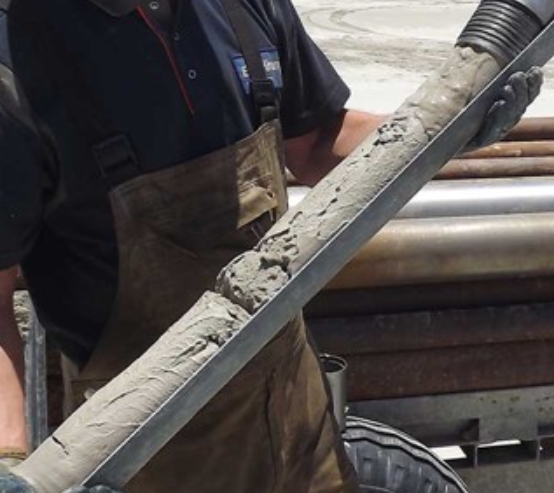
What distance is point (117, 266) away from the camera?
216cm

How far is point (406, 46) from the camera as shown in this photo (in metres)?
19.1

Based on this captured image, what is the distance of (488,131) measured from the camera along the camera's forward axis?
1920 mm

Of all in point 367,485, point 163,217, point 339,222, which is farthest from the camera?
point 367,485

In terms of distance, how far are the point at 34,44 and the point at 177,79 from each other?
0.25 m

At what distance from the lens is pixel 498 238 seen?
312cm

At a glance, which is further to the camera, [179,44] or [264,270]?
[179,44]

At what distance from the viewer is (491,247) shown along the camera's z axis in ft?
10.2

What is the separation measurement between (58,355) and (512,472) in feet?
4.06

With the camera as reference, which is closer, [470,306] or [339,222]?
[339,222]

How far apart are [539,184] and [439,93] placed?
5.75 ft

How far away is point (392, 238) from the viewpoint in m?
3.06

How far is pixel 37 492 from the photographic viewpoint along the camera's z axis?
175 cm

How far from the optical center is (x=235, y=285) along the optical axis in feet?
6.02

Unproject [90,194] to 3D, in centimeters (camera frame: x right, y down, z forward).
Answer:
(-31, -9, 211)

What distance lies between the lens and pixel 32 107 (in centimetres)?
203

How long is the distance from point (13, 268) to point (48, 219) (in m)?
0.11

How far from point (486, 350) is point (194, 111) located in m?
1.34

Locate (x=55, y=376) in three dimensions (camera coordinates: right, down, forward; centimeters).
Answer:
(-53, 31, 305)

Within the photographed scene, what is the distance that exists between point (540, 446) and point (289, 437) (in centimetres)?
124

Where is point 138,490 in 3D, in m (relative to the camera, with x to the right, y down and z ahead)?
(-0.24, 0.43, 2.22)

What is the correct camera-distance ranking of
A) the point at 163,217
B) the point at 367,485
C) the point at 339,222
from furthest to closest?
1. the point at 367,485
2. the point at 163,217
3. the point at 339,222
